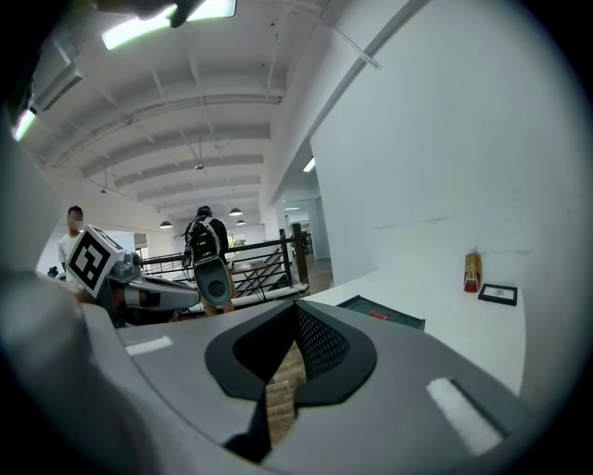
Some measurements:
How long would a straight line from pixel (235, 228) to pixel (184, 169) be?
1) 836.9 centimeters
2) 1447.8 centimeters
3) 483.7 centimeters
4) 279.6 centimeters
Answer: 4
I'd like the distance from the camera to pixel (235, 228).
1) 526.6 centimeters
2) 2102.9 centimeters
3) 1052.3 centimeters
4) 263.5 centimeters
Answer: 1
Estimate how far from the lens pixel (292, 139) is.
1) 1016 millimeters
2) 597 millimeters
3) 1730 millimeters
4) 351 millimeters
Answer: 3
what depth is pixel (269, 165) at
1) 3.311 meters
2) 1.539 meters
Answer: 1
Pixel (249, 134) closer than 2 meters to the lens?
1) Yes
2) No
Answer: 2
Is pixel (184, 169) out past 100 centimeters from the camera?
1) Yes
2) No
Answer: 1
